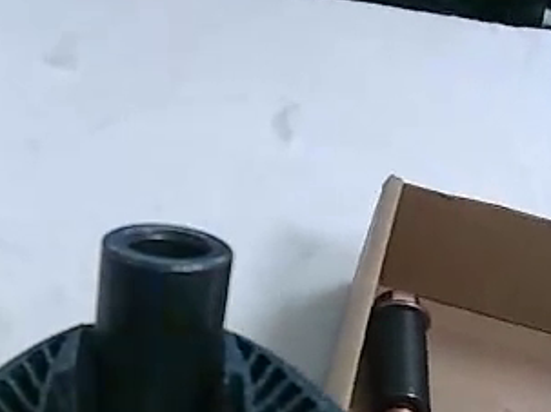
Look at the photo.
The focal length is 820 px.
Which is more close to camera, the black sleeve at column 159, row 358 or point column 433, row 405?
black sleeve at column 159, row 358
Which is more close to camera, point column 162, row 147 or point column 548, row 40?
point column 162, row 147
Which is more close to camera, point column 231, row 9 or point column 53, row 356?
point column 53, row 356
